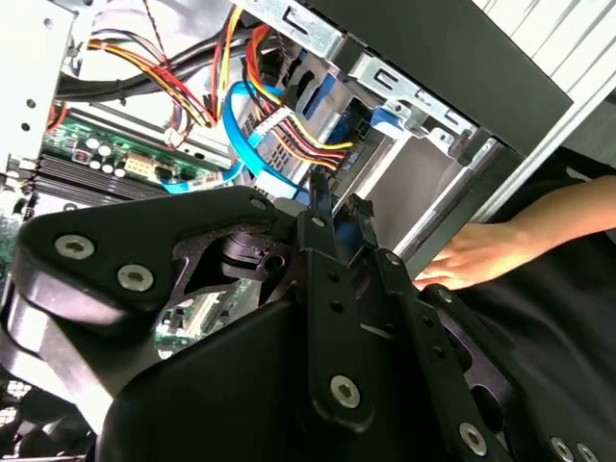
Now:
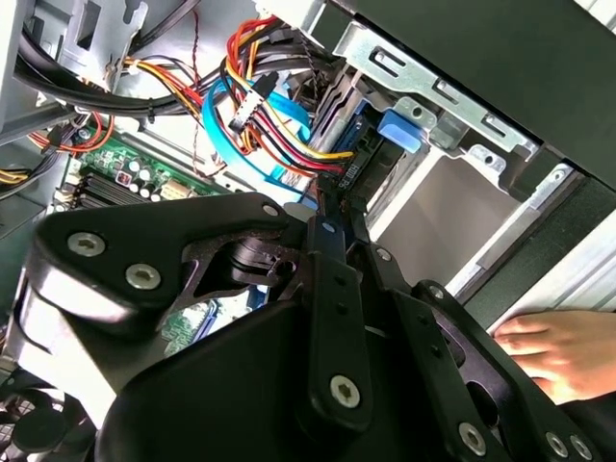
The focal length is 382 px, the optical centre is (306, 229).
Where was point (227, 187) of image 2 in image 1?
[187, 152]
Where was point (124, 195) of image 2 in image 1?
[84, 173]
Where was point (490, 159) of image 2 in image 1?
[443, 136]
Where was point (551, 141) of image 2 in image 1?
[485, 125]
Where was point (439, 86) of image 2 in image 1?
[419, 94]
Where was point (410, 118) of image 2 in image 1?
[393, 113]
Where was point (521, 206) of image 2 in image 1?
[464, 168]
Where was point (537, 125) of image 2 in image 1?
[480, 117]
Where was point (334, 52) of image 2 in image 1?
[349, 73]
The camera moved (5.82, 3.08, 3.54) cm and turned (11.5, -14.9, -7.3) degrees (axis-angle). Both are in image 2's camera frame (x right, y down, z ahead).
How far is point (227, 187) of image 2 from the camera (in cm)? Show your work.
In image 1: (187, 152)
Lens distortion: small
With the camera's turn undone = (187, 152) rotated by (-11.5, 14.9, 7.3) degrees = (297, 224)
Disparity in x = 297 − 227 = 70 px
Pixels from centre = 297 − 306 = -9 px
Depth = (focal length × move right − pixels from centre × move ahead) / disparity = (382 × 5.82 − (-9) × 3.54) / 70 = (2223.24 − (-31.86)) / 70 = 2255.1 / 70 = 32.2 cm
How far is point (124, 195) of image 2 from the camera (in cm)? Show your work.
In image 1: (84, 173)
Lens distortion: small
With the camera's turn undone = (84, 173) rotated by (-11.5, 14.9, 7.3) degrees = (207, 233)
Disparity in x = 207 − 124 = 83 px
Pixels from centre = 207 − 306 = -99 px
Depth = (focal length × move right − pixels from centre × move ahead) / disparity = (382 × 5.82 − (-99) × 3.54) / 83 = (2223.24 − (-350.46)) / 83 = 2573.7 / 83 = 31.0 cm
